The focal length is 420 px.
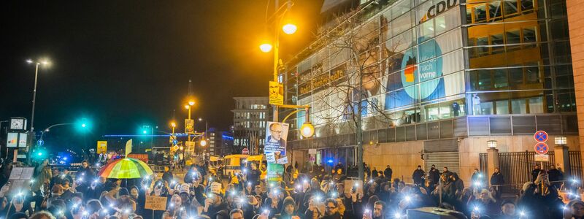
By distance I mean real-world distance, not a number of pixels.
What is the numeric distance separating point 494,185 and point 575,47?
25.2 ft

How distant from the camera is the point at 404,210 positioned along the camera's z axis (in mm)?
8648

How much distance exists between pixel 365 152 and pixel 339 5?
14.2 m

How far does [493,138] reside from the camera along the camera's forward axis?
79.2 feet

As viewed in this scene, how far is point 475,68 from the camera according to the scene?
25.8 meters

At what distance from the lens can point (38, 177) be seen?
50.8 feet

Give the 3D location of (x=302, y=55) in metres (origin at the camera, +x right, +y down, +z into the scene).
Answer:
(1.21, -6.22, 47.97)

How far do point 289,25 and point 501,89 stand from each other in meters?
20.9

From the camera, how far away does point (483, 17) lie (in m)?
26.8

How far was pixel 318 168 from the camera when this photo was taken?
31.6 m

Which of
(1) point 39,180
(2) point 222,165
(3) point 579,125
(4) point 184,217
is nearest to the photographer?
(4) point 184,217

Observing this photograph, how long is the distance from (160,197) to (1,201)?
3153 millimetres

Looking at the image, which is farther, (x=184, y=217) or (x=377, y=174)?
(x=377, y=174)

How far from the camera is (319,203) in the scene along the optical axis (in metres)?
8.01

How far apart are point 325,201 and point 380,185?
18.2 feet

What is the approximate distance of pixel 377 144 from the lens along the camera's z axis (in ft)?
106

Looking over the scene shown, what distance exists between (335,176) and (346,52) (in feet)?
61.5

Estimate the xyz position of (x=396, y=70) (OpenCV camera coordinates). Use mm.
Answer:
(7811, -2912, 31281)

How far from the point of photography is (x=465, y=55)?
25547 millimetres

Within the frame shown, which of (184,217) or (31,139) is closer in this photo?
(184,217)

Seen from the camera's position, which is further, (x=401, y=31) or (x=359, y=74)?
(x=401, y=31)

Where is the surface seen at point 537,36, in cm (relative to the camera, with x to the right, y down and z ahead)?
(1499, -443, 2561)

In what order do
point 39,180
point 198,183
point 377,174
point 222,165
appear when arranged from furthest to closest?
point 222,165, point 377,174, point 39,180, point 198,183
